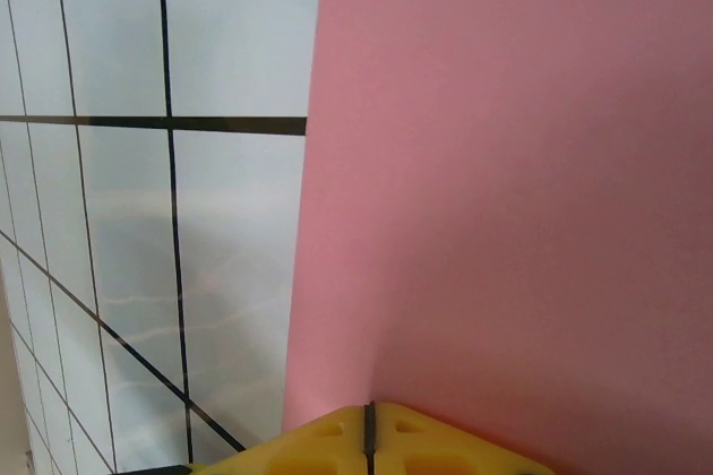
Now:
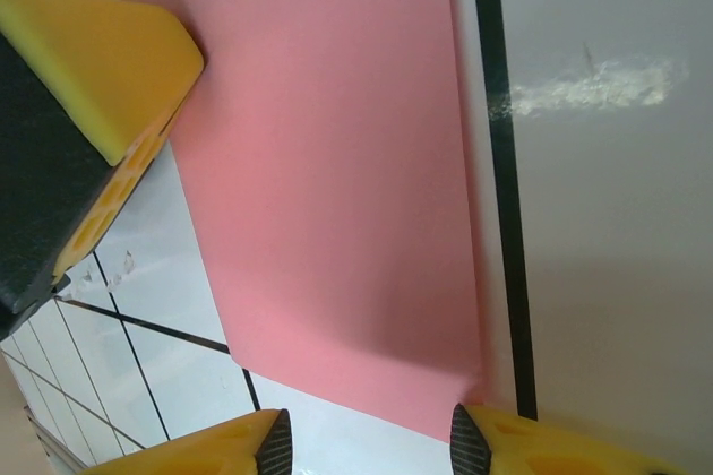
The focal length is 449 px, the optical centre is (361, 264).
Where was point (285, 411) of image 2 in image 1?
on the gripper
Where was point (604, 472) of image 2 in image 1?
on the gripper
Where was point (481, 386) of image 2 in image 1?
moved
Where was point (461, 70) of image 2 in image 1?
out of view
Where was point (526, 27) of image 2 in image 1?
out of view
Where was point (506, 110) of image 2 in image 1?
out of view
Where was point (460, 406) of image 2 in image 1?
on the gripper
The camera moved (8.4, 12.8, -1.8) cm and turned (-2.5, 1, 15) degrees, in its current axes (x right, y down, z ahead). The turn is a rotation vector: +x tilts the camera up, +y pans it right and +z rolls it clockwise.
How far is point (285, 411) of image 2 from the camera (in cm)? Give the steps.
Match in image 1: it moves with the camera, so can't triangulate
Depth: about 8.9 cm
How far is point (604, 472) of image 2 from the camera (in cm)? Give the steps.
Match in image 1: it moves with the camera, so can't triangulate
Depth: about 6.3 cm
